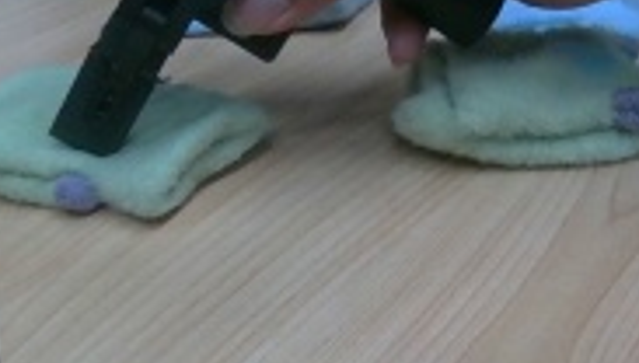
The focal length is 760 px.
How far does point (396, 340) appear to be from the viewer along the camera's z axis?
0.618ft

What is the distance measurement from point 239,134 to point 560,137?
10.8 centimetres

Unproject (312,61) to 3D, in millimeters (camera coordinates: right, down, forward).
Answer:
(-4, -54, 352)

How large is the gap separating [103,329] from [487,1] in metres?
0.157

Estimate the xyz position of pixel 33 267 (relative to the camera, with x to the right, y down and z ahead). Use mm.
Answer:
(-89, 27, 231)

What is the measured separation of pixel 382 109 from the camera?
300mm

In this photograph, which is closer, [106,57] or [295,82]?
[106,57]

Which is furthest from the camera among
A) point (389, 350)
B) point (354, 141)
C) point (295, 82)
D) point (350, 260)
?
point (295, 82)

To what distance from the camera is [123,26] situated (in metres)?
0.228

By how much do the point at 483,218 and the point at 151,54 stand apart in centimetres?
11.2

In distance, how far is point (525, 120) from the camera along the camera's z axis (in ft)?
0.800

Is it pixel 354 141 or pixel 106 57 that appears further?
pixel 354 141

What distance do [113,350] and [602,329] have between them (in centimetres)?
12.4

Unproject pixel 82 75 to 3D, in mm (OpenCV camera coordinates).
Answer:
(-77, -34, 248)

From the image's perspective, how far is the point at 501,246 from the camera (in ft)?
0.713

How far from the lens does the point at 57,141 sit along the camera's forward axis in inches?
10.40

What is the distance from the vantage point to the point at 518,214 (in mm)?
230

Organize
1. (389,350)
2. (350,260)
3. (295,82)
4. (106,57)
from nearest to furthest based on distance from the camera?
1. (389,350)
2. (350,260)
3. (106,57)
4. (295,82)

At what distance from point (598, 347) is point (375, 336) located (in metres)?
0.053

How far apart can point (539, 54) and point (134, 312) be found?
158 millimetres

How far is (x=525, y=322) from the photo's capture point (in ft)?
0.620

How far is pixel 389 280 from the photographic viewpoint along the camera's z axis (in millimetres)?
209
